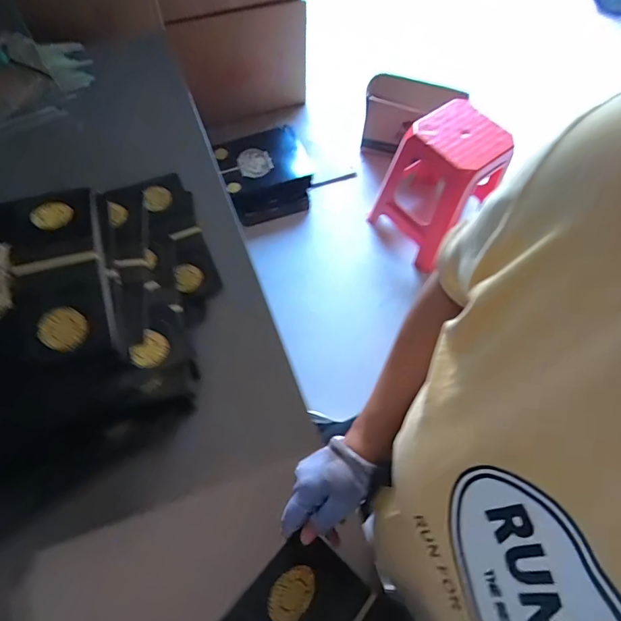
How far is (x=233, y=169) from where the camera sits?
1.549m

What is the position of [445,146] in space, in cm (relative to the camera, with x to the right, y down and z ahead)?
(41.7, -50.5, 125.1)

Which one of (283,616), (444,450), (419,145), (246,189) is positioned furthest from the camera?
(246,189)

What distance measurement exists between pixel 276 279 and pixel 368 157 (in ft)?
2.178

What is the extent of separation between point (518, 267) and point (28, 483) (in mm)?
637

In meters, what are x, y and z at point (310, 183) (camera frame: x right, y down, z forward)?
(-0.001, -0.515, 1.650)

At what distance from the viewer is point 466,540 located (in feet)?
0.725

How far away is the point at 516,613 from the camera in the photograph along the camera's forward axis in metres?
0.199

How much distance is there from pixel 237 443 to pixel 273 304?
1.048m

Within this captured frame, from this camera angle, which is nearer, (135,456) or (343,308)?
(135,456)

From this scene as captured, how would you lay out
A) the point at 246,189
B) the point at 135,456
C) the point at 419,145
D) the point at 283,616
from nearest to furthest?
1. the point at 283,616
2. the point at 135,456
3. the point at 419,145
4. the point at 246,189

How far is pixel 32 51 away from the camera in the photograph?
891mm

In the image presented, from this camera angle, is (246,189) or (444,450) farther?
(246,189)

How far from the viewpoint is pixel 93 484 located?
0.561 m

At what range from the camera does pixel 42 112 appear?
2.958ft

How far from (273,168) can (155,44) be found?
556 mm

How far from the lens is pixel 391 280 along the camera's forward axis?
5.038ft

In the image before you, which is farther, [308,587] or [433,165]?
[433,165]

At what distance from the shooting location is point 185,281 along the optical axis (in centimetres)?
67.6

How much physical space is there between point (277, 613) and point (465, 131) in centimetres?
133.6

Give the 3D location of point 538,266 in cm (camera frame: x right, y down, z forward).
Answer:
(10.9, -2.1, 19.4)

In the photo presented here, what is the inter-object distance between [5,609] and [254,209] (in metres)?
1.342

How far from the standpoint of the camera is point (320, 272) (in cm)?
163.6
